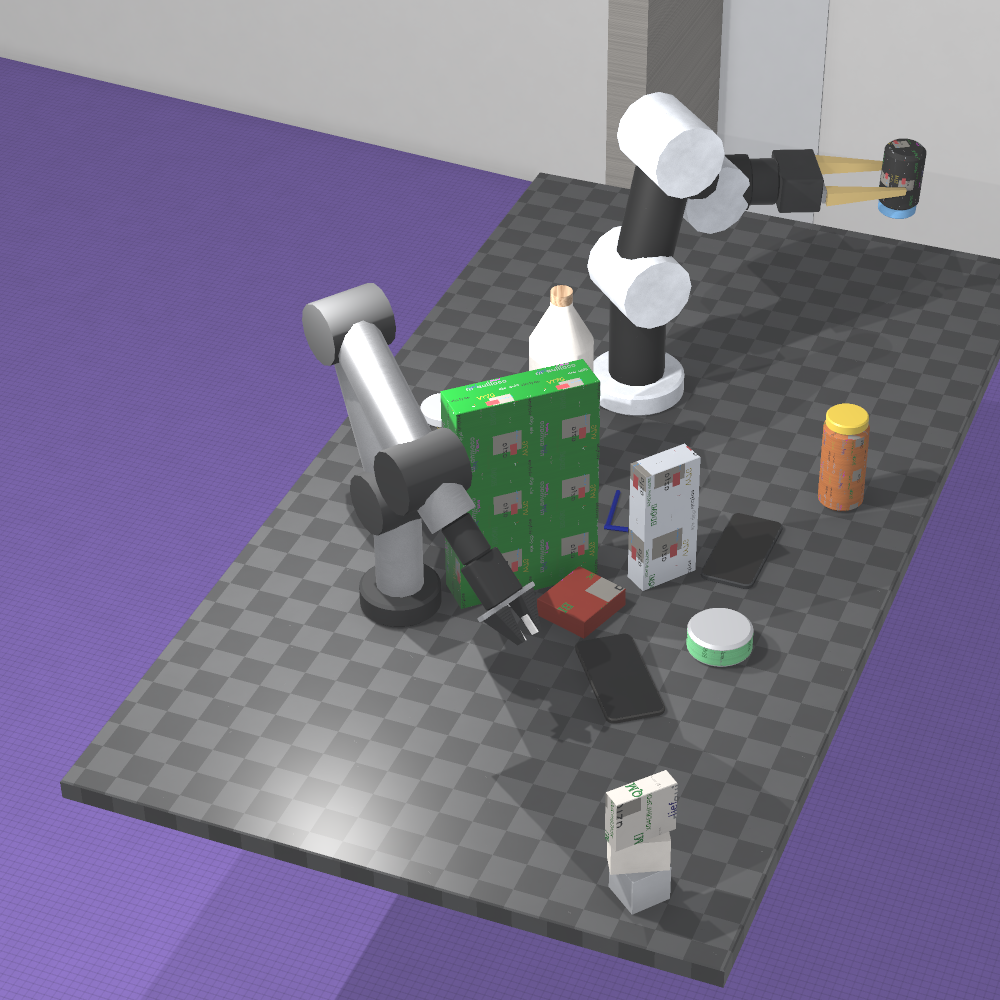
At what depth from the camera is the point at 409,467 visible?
117.26 inches

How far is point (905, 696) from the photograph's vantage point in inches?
175.96

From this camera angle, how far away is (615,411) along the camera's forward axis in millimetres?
3671

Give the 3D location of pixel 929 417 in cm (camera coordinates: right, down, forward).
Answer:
(62.6, -12.0, 365.9)

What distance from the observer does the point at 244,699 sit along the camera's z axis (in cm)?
317.5

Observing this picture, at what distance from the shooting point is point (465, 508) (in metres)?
3.00

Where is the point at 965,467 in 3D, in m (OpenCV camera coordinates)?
(0.932, -0.065, 5.023)

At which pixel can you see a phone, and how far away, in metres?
(741, 551), 3.395 metres

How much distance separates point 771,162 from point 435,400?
25.25 inches

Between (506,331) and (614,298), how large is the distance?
320 millimetres

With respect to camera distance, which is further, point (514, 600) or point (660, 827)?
point (514, 600)

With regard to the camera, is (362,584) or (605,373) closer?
(362,584)

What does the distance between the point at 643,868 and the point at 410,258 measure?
3026mm

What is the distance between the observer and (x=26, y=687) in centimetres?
451.4

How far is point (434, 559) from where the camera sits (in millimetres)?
3402

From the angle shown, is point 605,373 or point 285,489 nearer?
point 605,373

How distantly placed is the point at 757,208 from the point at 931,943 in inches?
86.32

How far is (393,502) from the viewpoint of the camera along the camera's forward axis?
3.02 metres
